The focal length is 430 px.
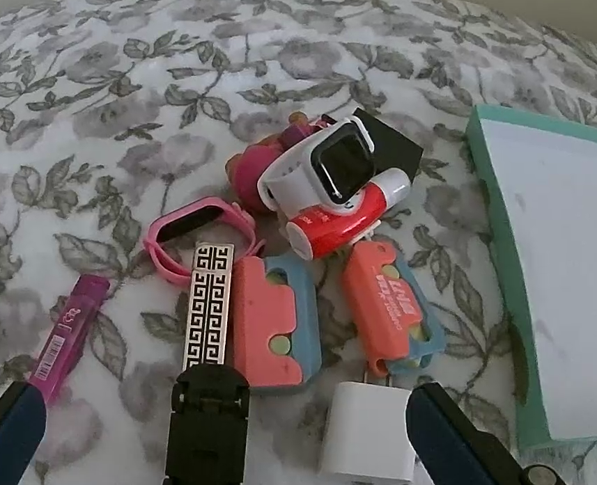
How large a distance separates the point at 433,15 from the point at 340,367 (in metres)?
0.40

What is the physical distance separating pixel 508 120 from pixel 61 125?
1.139ft

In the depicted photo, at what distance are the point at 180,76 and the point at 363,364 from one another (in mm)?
276

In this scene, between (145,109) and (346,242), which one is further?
(145,109)

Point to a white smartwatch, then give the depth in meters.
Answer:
[323, 165], 0.196 meters

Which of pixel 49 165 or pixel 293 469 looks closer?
pixel 293 469

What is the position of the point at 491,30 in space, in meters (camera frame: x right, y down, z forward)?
(0.230, -0.239, 0.413)

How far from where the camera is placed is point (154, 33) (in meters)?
0.39

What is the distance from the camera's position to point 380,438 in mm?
168

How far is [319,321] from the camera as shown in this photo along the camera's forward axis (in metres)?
0.22

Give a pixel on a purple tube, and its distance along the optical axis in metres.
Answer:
(70, 330), 0.202 metres

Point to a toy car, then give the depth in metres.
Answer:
(206, 447), 0.161 metres

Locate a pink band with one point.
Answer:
(198, 232)

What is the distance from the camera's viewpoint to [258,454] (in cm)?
18.4

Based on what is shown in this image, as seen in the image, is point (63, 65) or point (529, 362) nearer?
point (529, 362)

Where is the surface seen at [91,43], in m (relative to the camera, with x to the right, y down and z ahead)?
(-0.211, -0.218, 0.384)

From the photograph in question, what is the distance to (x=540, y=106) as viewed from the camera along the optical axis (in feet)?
1.11

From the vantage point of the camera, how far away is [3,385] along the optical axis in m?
0.19

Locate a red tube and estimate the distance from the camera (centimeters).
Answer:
(337, 221), 20.8 centimeters

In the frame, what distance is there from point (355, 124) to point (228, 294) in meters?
0.11

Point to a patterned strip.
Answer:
(208, 316)

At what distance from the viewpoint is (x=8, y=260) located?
235mm

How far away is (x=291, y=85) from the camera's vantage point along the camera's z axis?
0.33 m
